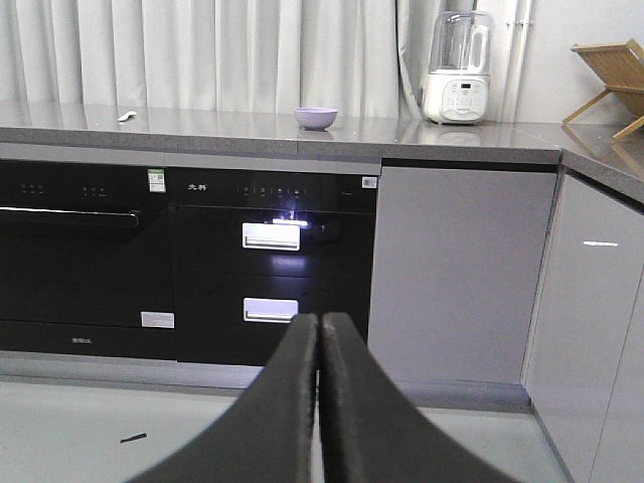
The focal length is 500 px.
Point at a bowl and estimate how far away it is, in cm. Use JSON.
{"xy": [312, 118], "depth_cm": 146.2}
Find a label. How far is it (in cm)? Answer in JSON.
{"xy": [151, 319], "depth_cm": 153.9}
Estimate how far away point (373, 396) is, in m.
0.081
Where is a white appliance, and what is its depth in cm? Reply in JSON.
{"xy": [457, 81], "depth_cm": 165.5}
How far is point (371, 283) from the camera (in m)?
1.456
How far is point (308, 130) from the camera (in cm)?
149.6
